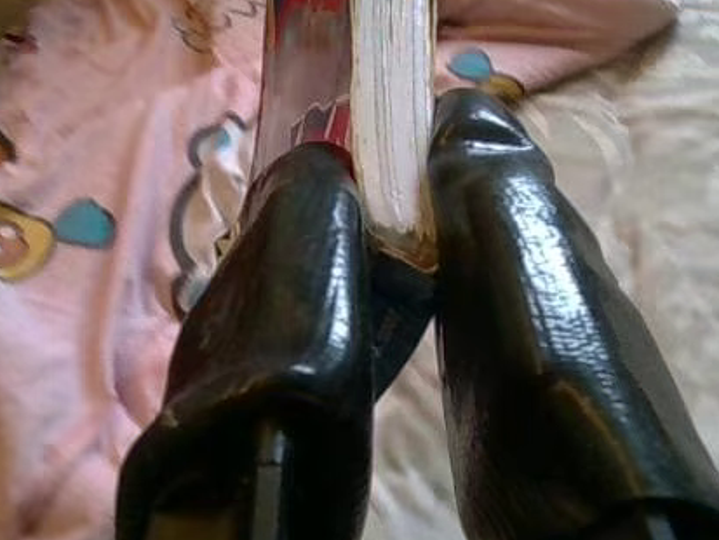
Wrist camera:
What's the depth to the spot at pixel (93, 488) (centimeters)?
36.4
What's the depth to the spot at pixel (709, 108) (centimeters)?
61.0
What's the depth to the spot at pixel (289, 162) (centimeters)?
7.7
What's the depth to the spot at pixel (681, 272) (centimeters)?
48.4
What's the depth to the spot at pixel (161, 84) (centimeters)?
62.1
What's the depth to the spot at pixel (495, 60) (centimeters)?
61.6
